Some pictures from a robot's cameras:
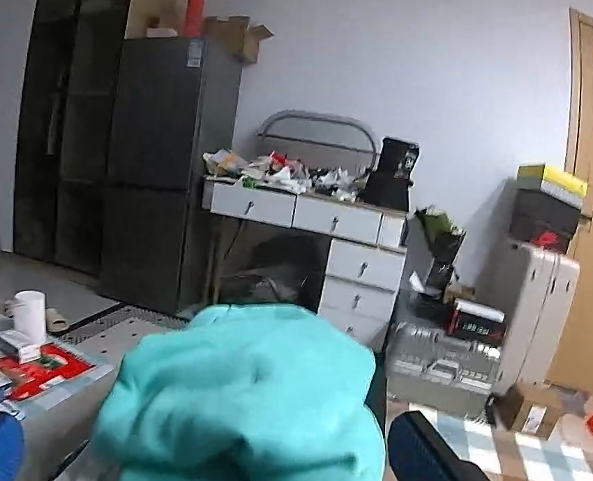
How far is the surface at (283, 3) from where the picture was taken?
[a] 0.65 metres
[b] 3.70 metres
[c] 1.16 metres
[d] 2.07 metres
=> d
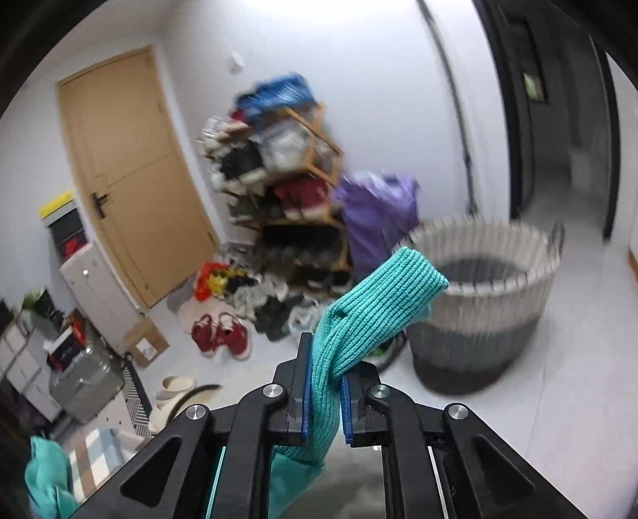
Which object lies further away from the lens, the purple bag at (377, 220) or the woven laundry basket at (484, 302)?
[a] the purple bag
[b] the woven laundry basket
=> a
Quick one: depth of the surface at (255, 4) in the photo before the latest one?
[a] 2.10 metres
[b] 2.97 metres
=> a
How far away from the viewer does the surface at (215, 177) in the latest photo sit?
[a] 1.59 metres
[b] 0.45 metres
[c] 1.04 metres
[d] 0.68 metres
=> c
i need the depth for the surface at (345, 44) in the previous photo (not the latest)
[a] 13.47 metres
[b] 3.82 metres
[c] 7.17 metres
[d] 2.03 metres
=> d
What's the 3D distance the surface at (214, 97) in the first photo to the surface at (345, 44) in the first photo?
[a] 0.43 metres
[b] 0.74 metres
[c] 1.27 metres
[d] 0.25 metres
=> b
